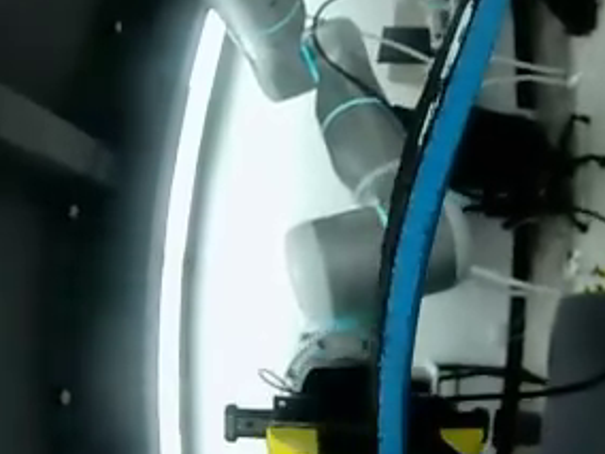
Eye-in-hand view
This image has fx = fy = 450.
Prompt: How much distance separates the camera from the surface at x=446, y=301, in centimeters? No need to be exact.
Response: roughly 293 cm

Prompt: How far back from the lens is the surface at x=182, y=263, in centimeters? No need to be exact.
Response: roughly 308 cm

Prompt: Compute the depth of the surface at x=69, y=388 in camera coordinates. Give it in centimeters. No need to be exact.
Response: roughly 286 cm

Prompt: How far off is the surface at x=427, y=28 from whoever took this picture, in centimeters? No need to be exact.
Response: roughly 304 cm

Prompt: Camera distance of the surface at x=165, y=307, in centimeters? No need to be exact.
Response: roughly 283 cm

Prompt: What distance is there between the surface at x=446, y=301 and the surface at x=182, y=263, in centimeters? No need to be exact.
Response: roughly 185 cm

Prompt: Any idea how far the surface at x=69, y=388 is from the surface at x=165, y=307, in centimeters? No need to be exact.
Response: roughly 104 cm

Prompt: Depth to the surface at x=88, y=301, please. Give it in centimeters. No need to be exact.
Response: roughly 306 cm

